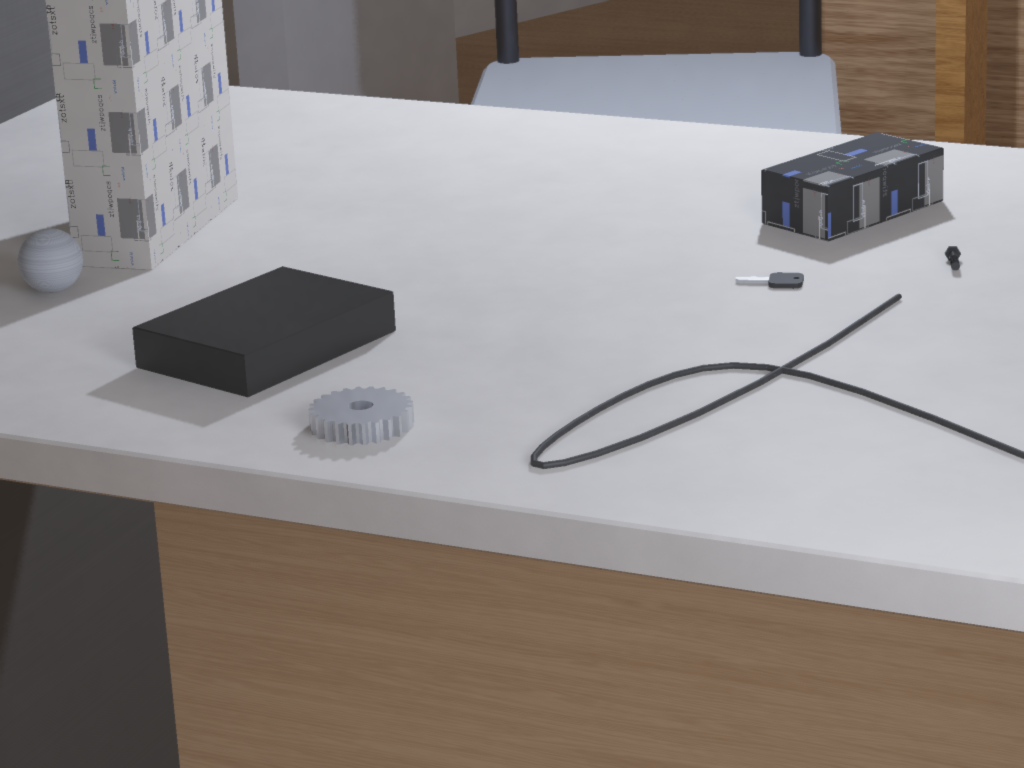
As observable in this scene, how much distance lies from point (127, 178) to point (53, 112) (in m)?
0.440

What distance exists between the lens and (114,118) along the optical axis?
6.101ft

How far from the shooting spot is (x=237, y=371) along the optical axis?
65.32 inches

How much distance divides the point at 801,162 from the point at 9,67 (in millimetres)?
704

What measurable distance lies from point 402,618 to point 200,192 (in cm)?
119.0

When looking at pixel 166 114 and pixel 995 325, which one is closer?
pixel 995 325

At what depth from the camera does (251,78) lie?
4113 millimetres

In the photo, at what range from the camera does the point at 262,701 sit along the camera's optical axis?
2.917 m

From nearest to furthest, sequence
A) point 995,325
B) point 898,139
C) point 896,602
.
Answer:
point 896,602
point 995,325
point 898,139

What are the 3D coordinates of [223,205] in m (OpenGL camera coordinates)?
(-0.208, 0.129, -2.013)

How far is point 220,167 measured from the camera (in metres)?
2.004

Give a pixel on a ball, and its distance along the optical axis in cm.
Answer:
(50,260), 183.4 cm

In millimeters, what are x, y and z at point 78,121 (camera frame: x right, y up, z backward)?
(-290, 176, -1868)

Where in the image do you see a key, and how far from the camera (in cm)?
[777, 280], 180.6 cm

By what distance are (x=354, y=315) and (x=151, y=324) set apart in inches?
4.90

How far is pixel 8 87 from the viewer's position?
2.267m

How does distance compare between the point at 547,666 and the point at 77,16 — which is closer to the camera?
the point at 77,16

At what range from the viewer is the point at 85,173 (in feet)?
6.170

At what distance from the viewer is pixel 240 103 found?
2.289 meters
